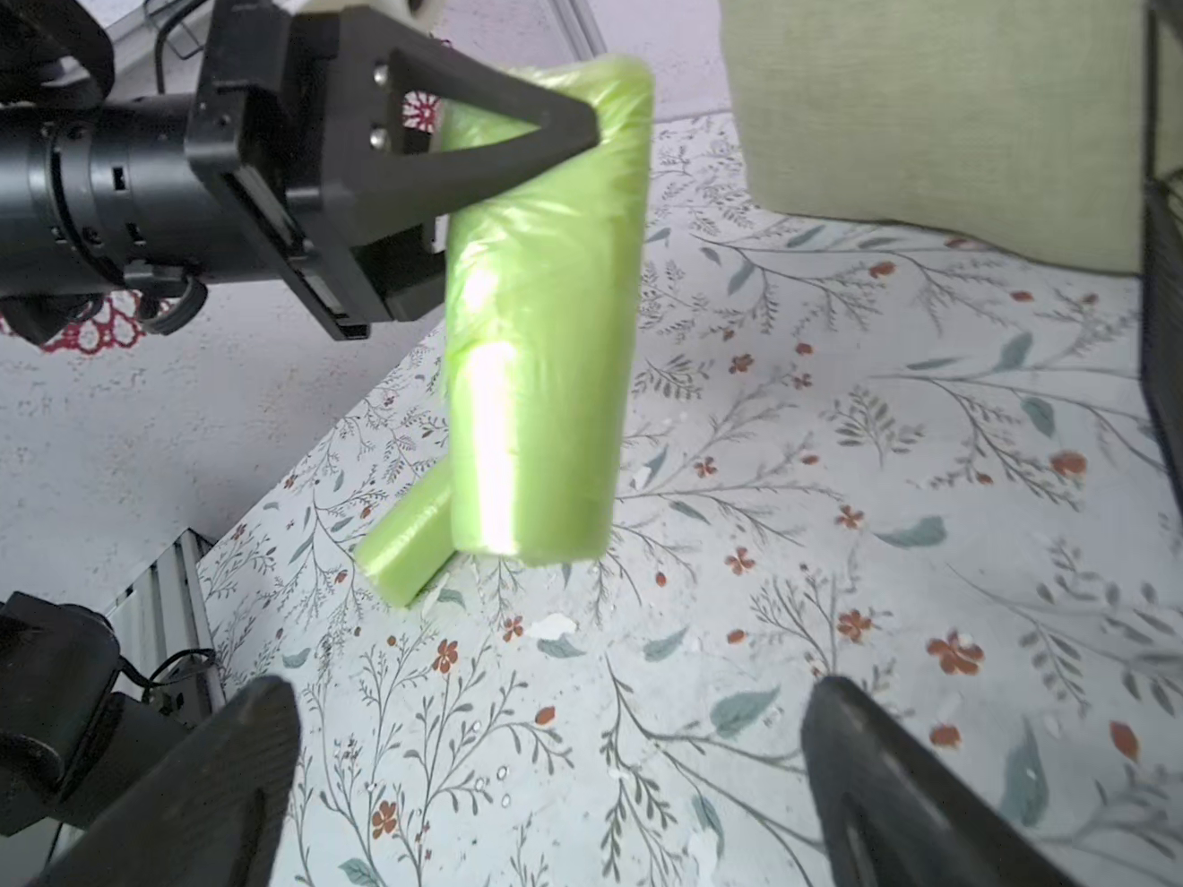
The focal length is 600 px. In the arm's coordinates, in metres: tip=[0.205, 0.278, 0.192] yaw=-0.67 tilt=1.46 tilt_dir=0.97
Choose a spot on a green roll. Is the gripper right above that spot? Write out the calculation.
Green roll: at (547, 245)
Spot straight below the gripper: below the image
Offset right in the image ≈ 0.011 m
Offset up in the image ≈ 0.115 m
Image right, in the arm's axes = (cos(yaw), sin(yaw)) = (cos(-0.67), sin(-0.67)) = (0.784, -0.621)
Image up, in the arm's axes = (-sin(yaw), cos(yaw)) = (0.621, 0.784)
Move = offset right · image right + offset up · image up = 0.011 · (0.784, -0.621) + 0.115 · (0.621, 0.784) = (0.080, 0.083) m
Goal = tip + move = (0.205, 0.278) + (0.080, 0.083) = (0.285, 0.361) m
Length of the move = √(0.080² + 0.083²) = 0.115 m
Lined up (within 0.02 m)? 0.115 ≥ 0.02, so no
